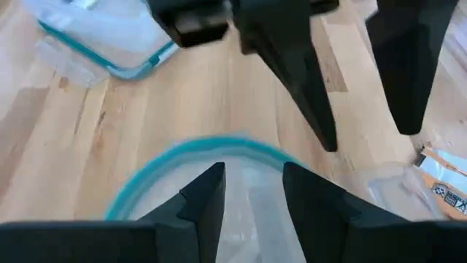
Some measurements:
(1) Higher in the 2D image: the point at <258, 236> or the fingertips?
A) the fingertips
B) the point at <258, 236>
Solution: A)
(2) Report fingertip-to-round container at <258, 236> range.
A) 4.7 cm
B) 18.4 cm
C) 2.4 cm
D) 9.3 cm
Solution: D)
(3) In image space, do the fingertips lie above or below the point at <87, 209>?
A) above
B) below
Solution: A)
